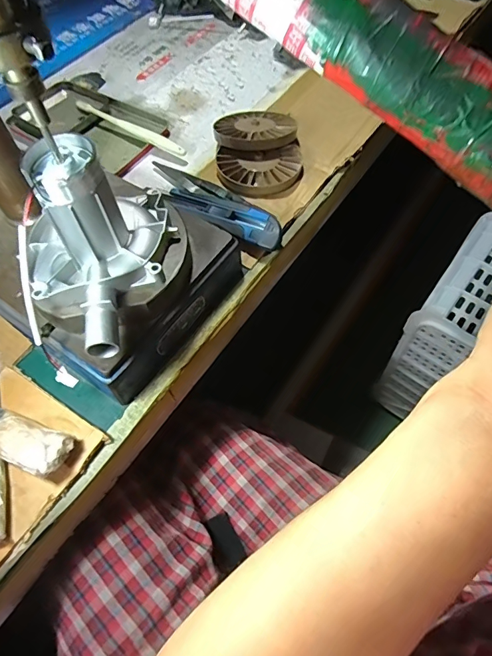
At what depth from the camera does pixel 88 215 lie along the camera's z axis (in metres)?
0.303

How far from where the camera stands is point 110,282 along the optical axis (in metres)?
0.328

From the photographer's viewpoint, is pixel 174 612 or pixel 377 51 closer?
pixel 377 51

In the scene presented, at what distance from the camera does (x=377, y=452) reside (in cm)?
18.8

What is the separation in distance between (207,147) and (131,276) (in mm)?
264

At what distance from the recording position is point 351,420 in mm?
1004

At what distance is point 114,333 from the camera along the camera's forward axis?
12.15 inches

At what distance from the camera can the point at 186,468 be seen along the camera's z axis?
1.583 feet

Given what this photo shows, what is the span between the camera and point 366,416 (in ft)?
3.302

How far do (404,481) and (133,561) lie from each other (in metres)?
0.299

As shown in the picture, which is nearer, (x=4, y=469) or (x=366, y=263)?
(x=4, y=469)

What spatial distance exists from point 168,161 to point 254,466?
36.9 cm

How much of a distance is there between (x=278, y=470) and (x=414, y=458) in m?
0.322

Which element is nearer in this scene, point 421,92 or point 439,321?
point 421,92

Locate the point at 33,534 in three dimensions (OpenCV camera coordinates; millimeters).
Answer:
(-158, 154, 319)

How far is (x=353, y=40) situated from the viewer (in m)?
0.161

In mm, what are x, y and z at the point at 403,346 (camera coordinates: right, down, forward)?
(313, 36, 856)

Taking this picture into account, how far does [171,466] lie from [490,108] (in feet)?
1.444

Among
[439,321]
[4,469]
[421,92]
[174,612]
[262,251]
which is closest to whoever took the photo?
[421,92]

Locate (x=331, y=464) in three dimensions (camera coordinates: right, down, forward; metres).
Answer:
(0.199, 0.317, 1.001)

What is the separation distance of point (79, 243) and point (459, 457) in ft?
0.932

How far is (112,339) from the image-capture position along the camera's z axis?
0.998 ft

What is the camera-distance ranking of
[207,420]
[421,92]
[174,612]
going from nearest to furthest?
[421,92], [174,612], [207,420]
